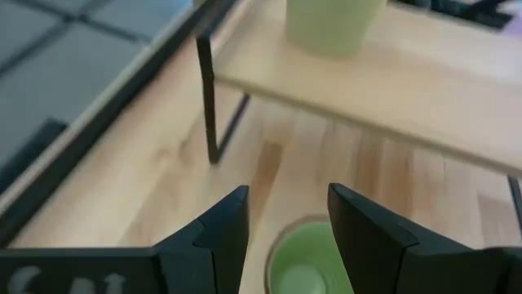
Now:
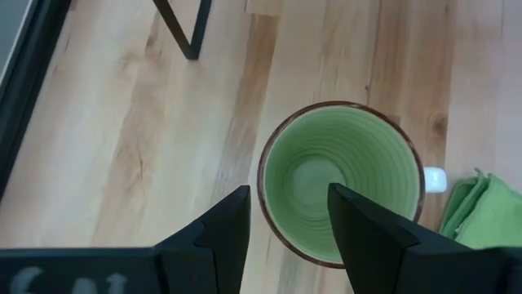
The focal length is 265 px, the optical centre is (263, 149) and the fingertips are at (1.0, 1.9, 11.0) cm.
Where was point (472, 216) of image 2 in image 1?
out of view
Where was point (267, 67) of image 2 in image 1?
[271, 181]
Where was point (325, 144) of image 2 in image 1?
[315, 255]
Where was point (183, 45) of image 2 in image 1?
[211, 149]
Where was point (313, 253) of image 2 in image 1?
out of view
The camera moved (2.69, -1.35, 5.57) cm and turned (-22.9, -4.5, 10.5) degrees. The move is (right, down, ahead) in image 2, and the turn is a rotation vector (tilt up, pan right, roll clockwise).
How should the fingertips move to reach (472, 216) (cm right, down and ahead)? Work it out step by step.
In image 1: out of view, so can't triangulate
Depth ~ 22.4 cm
Right of the camera ~ 17.9 cm
Down from the camera ~ 5.7 cm
Offset = (right, down, depth) - fingertips = (17.9, 5.7, 22.4) - (1.0, 1.9, 11.0) = (16.9, 3.8, 11.4) cm
Between the fingers? no
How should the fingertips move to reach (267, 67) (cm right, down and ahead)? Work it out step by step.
In image 1: (271, 181)
Lens distortion: small
Corrected for the turn = (271, 181) rotated by (22.9, 4.5, -10.5) degrees = (289, 69)
Parallax in x = 289 - 267 = 22 px
Pixels from centre = 289 - 263 = 26 px
Depth = (focal length * move right - pixels from centre * move ahead) / parallax = (265 * 2.69 - 26 * 5.57) / 22 = (712.85 - 144.82) / 22 = 568.03 / 22 = 25.8 cm
Right of the camera = (x - centre x) * depth / focal length = (267 - 263) * 25.8 / 265 = 0.4 cm
Down from the camera = (y - centre y) * depth / focal length = (67 - 149) * 25.8 / 265 = -8.0 cm
Offset = (right, down, depth) - fingertips = (0.4, -8.0, 25.8) - (1.0, 1.9, 11.0) = (-0.6, -9.9, 14.8) cm
Between the fingers? no
